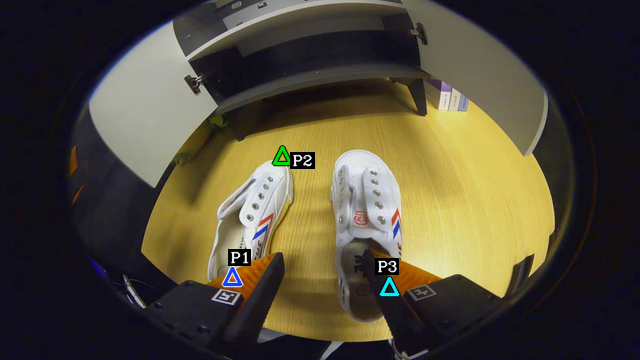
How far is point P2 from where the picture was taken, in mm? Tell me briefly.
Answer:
The camera is 336 millimeters from point P2.
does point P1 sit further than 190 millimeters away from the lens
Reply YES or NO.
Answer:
NO
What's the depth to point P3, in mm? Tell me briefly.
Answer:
The camera is 78 millimeters from point P3.
